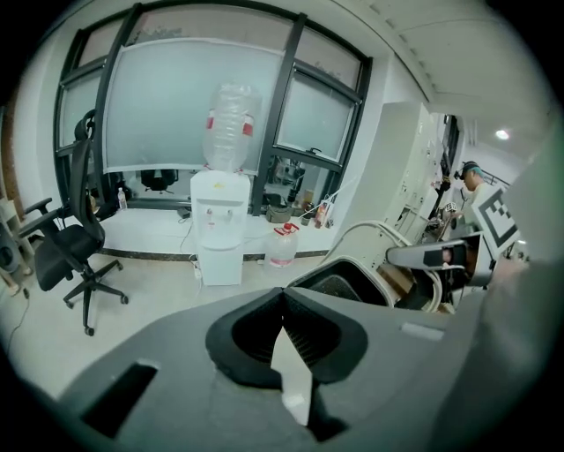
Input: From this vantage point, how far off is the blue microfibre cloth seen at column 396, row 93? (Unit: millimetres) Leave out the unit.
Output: No blue microfibre cloth in view.
